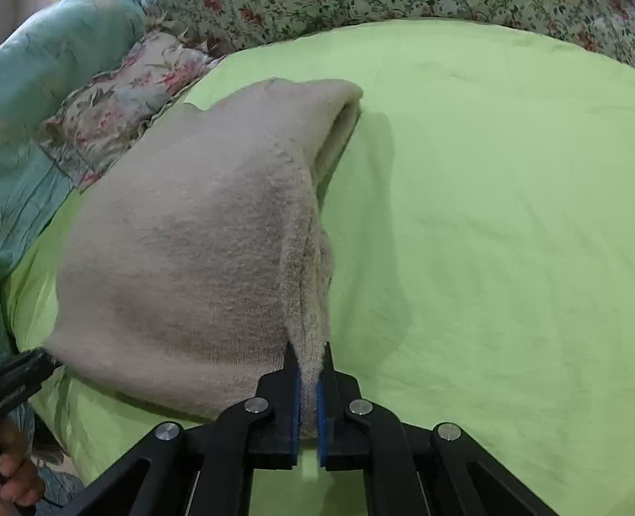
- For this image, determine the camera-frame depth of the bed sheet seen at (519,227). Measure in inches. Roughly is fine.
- Approx. 5 in
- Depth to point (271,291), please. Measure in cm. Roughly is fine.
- Approx. 11 cm
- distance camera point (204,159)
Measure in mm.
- Approx. 165 mm
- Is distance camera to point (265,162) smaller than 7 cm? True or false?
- False
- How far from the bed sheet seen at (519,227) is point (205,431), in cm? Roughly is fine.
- Approx. 17 cm
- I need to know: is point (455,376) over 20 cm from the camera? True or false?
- False
